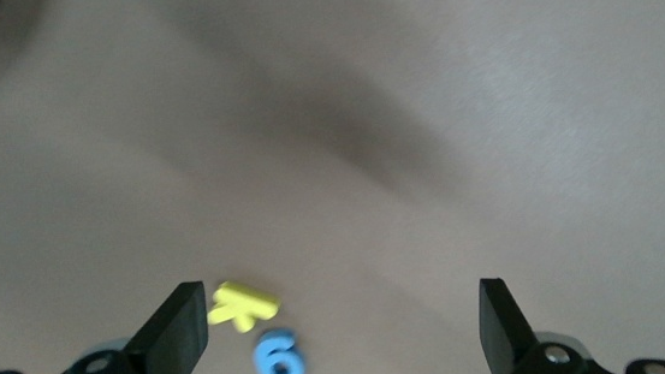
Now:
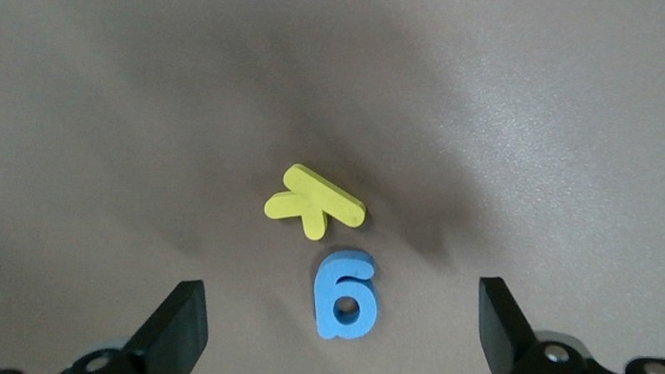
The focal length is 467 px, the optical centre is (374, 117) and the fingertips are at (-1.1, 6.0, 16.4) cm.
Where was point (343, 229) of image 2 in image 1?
[267, 317]
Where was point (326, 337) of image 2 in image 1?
out of view
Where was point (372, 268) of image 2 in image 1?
[293, 339]
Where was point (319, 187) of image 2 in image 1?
[242, 296]
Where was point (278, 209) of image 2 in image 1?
[216, 317]
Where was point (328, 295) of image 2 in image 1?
[265, 364]
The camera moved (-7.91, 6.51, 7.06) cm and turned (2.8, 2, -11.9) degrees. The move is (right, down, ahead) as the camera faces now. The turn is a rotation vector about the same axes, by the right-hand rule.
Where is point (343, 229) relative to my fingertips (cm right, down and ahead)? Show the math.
Match in image 1: (267, 317)
Lens distortion: small
With the camera's turn undone = (267, 317) rotated by (-2.8, -2, 11.9) degrees = (205, 317)
Shift in x = 205 - 343 = -138 px
Pixels from centre = 205 - 374 = -169 px
Depth = (focal length * move right - pixels from centre * move ahead) / shift = (467 * (-7.91) - (-169) * 7.06) / (-138) = (-3693.97 - (-1193.14)) / (-138) = -2500.83 / (-138) = 18.1 cm
Right of the camera = (x - centre x) * depth / focal length = (343 - 374) * 18.1 / 467 = -1.2 cm
Down from the camera = (y - centre y) * depth / focal length = (229 - 117) * 18.1 / 467 = 4.3 cm
Offset = (right, down, depth) - fingertips = (-1.2, 4.3, 18.1) - (-1.1, 6.0, 16.4) = (-0.1, -1.7, 1.7) cm
Would closing now pinch that exact spot? no
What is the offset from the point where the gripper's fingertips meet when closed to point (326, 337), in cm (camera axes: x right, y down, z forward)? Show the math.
Match in image 1: out of view, so can't triangulate
Estimated depth: about 17.6 cm
Right of the camera = (x - centre x) * depth / focal length = (326 - 374) * 17.6 / 467 = -1.8 cm
Down from the camera = (y - centre y) * depth / focal length = (337 - 117) * 17.6 / 467 = 8.3 cm
Offset = (right, down, depth) - fingertips = (-1.8, 8.3, 17.6) - (-1.1, 6.0, 16.4) = (-0.7, 2.3, 1.2) cm
Would closing now pinch that exact spot? no
